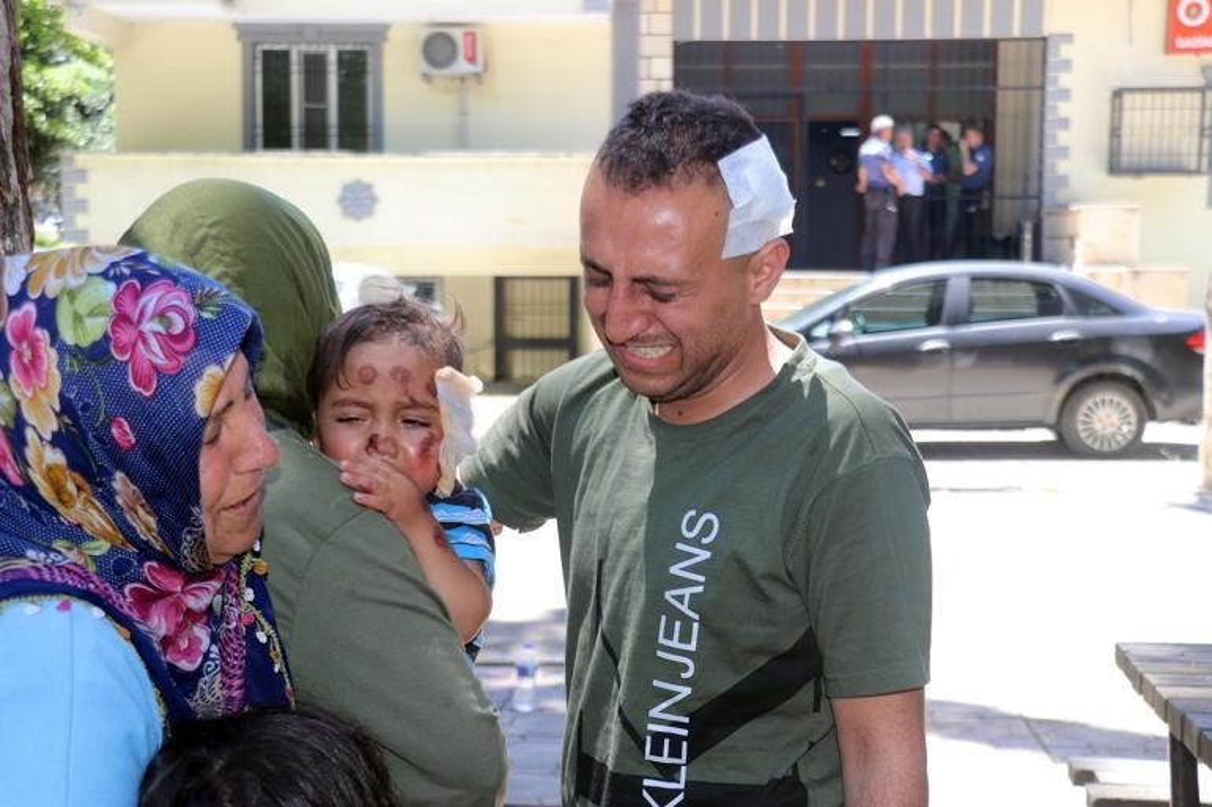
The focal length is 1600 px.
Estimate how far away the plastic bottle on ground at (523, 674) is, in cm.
621.9
